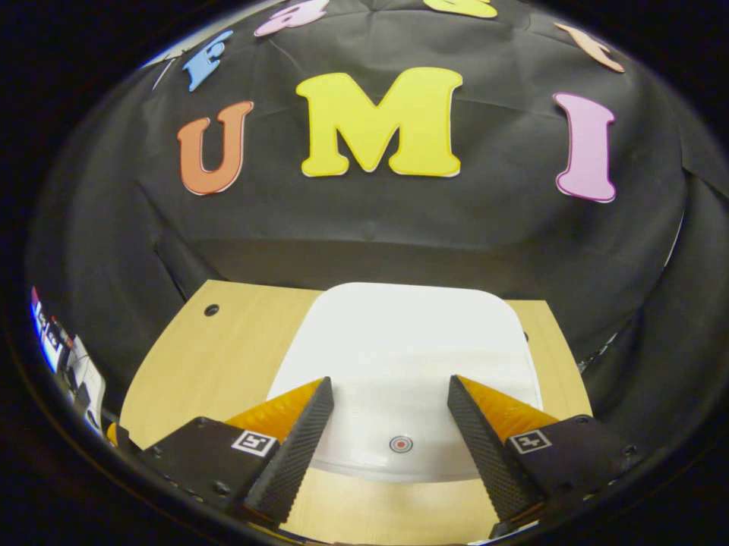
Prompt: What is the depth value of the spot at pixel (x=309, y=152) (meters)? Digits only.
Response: 0.469

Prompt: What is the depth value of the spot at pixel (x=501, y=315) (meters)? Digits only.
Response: 0.207

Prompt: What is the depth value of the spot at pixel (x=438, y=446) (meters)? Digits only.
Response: 0.116

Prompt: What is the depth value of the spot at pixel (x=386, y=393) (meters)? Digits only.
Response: 0.161

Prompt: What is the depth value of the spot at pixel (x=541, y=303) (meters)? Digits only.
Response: 0.569

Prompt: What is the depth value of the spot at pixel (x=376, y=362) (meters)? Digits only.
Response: 0.187

